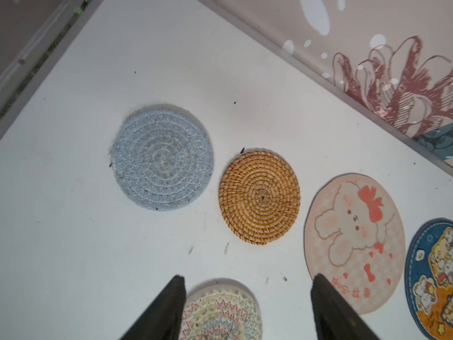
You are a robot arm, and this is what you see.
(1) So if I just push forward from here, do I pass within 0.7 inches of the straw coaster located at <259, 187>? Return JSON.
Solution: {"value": false}
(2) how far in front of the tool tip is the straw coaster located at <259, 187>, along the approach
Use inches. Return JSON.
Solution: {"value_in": 5.8}
